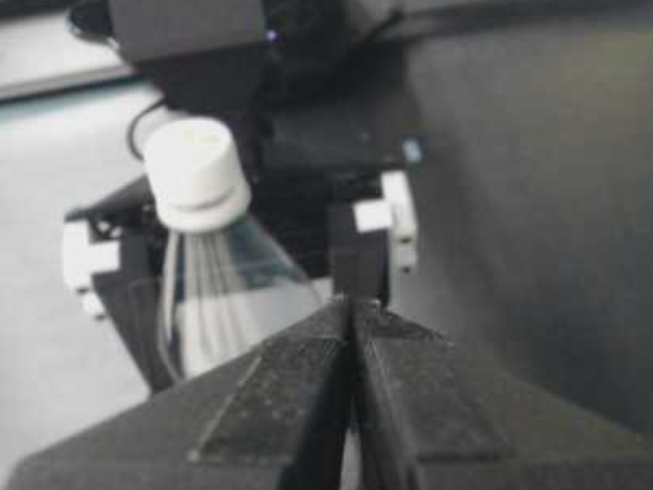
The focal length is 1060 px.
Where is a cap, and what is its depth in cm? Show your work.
Location: (199, 175)
Edge pixels: (180, 119), (211, 231)
Size in pixels = sqrt((211 - 180)^2 + (231 - 119)^2) = 116 px
Physical size: about 4.0 cm
Distance = focal length * physical size / size in pixels = 1060 * 4.0 / 116 = 36.6 cm
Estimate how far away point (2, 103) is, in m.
0.791
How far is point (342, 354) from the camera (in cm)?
13.6
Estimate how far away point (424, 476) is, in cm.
8.6
